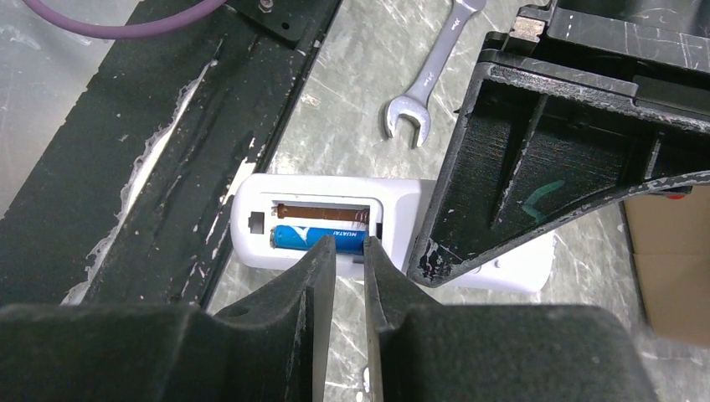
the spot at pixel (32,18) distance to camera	225 millimeters
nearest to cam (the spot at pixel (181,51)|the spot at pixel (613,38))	The spot at pixel (613,38)
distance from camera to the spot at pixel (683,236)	404 millimeters
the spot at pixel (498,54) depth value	117 millimeters
